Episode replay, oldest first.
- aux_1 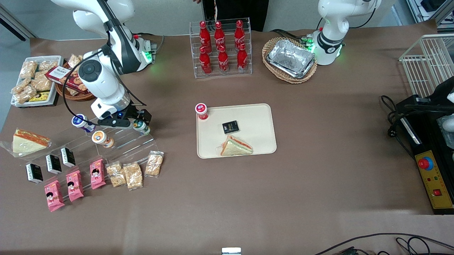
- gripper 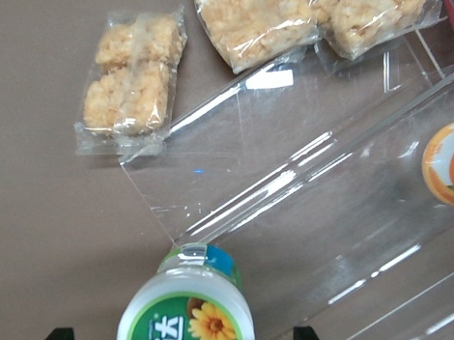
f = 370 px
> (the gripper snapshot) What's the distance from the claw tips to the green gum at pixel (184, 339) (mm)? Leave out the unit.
11
